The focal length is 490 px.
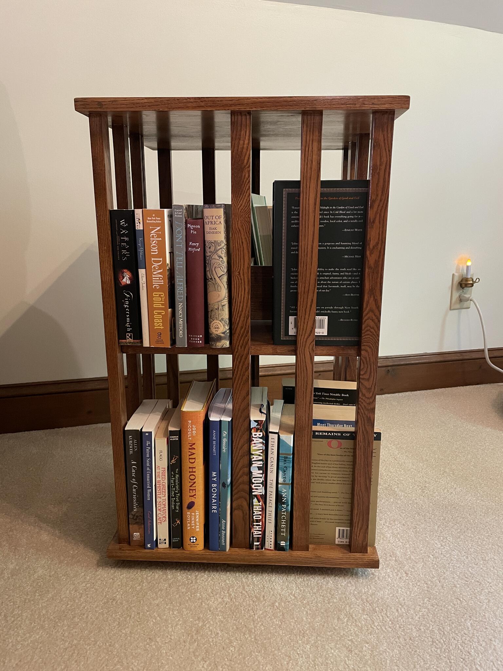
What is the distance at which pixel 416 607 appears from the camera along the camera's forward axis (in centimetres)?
92

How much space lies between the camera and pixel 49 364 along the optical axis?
165 cm

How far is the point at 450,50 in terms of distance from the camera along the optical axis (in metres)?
1.80

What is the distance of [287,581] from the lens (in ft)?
3.24

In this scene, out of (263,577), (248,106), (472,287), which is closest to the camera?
(248,106)

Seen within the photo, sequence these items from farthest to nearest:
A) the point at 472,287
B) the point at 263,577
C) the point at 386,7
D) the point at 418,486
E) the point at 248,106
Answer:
1. the point at 472,287
2. the point at 386,7
3. the point at 418,486
4. the point at 263,577
5. the point at 248,106

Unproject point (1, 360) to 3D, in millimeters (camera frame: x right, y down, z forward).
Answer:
(-824, 83, 1609)

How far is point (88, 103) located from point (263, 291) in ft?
1.54

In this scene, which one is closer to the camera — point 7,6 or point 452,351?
point 7,6

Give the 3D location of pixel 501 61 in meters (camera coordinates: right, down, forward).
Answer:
(0.96, -1.05, 1.86)

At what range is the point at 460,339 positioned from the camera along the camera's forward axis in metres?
2.09

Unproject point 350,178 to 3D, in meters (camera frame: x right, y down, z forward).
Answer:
(0.26, -0.41, 1.27)

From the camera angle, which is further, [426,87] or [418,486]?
[426,87]

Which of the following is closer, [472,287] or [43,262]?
[43,262]

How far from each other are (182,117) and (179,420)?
588 mm

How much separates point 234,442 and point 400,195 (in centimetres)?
132

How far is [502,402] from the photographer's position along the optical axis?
1933 mm

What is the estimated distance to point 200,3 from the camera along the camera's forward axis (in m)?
1.53

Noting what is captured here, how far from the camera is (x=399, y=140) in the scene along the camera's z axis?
1.82 meters

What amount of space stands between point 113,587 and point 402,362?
4.73ft

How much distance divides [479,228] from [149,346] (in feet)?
5.31

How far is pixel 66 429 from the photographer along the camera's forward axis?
66.5 inches

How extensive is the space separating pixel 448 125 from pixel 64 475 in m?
1.83
